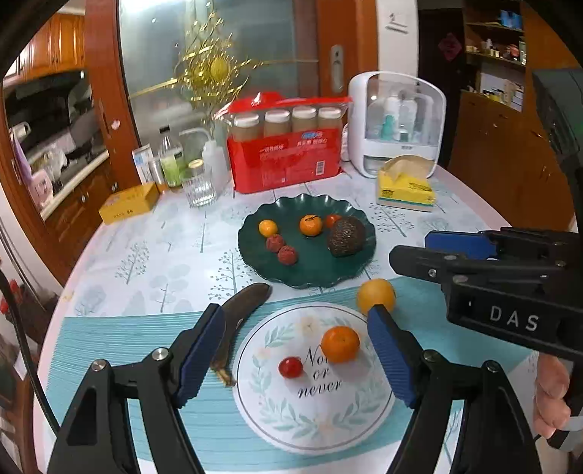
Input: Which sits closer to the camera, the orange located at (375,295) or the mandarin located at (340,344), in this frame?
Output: the mandarin
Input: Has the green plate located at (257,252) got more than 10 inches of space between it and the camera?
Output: yes
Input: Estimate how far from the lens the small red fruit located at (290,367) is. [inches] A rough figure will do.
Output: 9 inches
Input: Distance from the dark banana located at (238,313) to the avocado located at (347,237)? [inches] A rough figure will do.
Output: 8 inches
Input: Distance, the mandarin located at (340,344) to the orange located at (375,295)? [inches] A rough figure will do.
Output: 3 inches
